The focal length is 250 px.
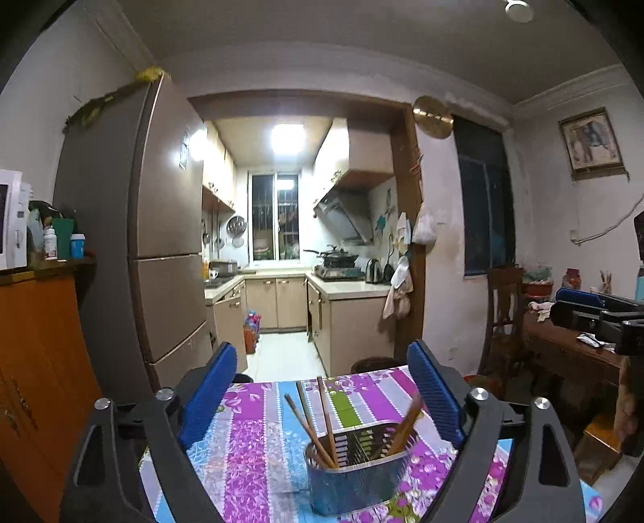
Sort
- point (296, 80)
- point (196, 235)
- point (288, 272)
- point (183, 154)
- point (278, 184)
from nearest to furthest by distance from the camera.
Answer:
point (183, 154) < point (196, 235) < point (296, 80) < point (288, 272) < point (278, 184)

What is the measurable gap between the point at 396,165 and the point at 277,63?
3.751 ft

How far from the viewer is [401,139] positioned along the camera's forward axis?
1.515 m

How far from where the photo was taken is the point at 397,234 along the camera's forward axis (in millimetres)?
1619

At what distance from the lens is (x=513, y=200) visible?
5.742 ft

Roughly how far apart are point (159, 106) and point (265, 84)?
908mm

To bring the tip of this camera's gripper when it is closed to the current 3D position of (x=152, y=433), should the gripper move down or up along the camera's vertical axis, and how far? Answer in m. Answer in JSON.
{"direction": "down", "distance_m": 0.016}

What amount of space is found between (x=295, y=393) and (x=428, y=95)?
81.14 inches

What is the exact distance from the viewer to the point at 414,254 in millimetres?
1537

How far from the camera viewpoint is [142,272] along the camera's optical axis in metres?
0.643

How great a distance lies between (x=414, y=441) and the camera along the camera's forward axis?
10.37 inches

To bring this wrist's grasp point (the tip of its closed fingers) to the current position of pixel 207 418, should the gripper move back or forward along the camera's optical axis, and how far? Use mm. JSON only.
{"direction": "back", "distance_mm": 50}

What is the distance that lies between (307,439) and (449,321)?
148.3 centimetres

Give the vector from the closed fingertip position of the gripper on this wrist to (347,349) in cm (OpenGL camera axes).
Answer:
(20.0, -52.8, -164.9)

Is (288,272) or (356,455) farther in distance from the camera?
(288,272)

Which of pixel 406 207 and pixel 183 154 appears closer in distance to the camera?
pixel 183 154

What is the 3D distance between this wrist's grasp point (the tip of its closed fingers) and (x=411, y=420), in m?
0.260

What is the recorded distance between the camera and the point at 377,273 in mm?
2063

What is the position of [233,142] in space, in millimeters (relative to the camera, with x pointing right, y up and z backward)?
(-991, 1489, -2394)

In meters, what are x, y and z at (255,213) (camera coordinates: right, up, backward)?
(-0.972, 0.904, -3.513)

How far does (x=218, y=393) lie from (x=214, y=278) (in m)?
2.867

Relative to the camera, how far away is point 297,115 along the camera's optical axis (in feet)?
4.961

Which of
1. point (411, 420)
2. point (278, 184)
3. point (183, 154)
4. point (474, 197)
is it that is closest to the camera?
point (411, 420)

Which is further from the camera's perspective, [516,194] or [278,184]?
[278,184]

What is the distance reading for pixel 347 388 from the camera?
0.637 meters

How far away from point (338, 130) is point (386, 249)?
110.0cm

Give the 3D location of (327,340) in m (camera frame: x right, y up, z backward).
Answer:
(0.049, -0.515, -1.866)
